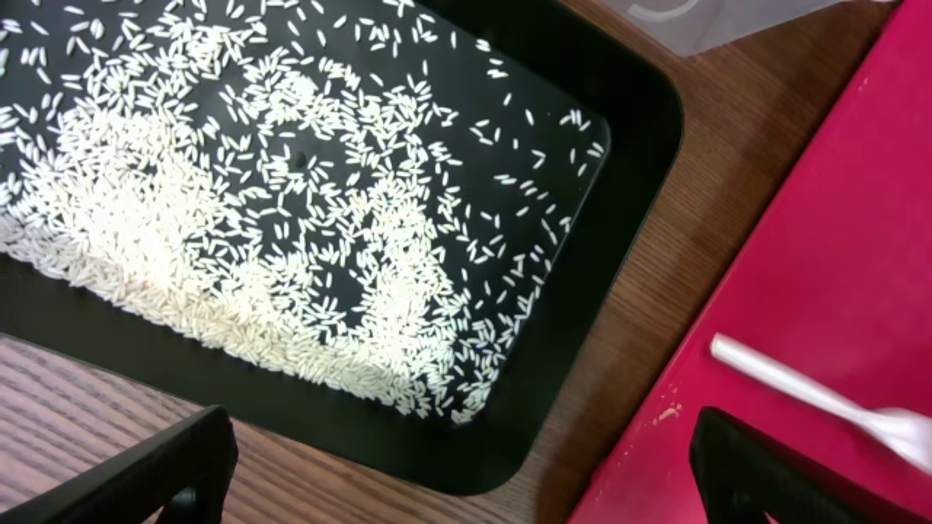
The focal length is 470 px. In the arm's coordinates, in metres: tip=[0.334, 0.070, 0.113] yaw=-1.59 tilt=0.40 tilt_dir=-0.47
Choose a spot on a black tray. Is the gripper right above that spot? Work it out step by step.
Black tray: at (457, 459)
Where the gripper would land: (415, 313)
Error right in the image ≈ 0.017 m
Error up in the image ≈ -0.063 m
Image right, in the arm's axes = (cos(yaw), sin(yaw)) = (cos(-1.59), sin(-1.59)) = (-0.019, -1.000)
Image up, in the arm's axes = (-sin(yaw), cos(yaw)) = (1.000, -0.019)
Move = error right · image right + error up · image up = 0.017 · (-0.019, -1.000) + (-0.063) · (1.000, -0.019) = (-0.063, -0.016) m
Target = tip + move = (0.334, 0.070) + (-0.063, -0.016) = (0.271, 0.054) m
Length of the move = √((-0.063)² + (-0.016)²) = 0.065 m
Lined up (within 0.02 m)? 0.065 ≥ 0.02, so no
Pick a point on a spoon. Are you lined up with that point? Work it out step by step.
Spoon: at (897, 427)
Where the gripper would land: (415, 313)
Error right in the image ≈ 0.279 m
Error up in the image ≈ -0.076 m
Image right, in the arm's axes = (cos(yaw), sin(yaw)) = (cos(-1.59), sin(-1.59)) = (-0.019, -1.000)
Image up, in the arm's axes = (-sin(yaw), cos(yaw)) = (1.000, -0.019)
Move = error right · image right + error up · image up = 0.279 · (-0.019, -1.000) + (-0.076) · (1.000, -0.019) = (-0.081, -0.278) m
Target = tip + move = (0.334, 0.070) + (-0.081, -0.278) = (0.253, -0.208) m
Length of the move = √((-0.081)² + (-0.278)²) = 0.290 m
Lined up (within 0.02 m)? 0.290 ≥ 0.02, so no
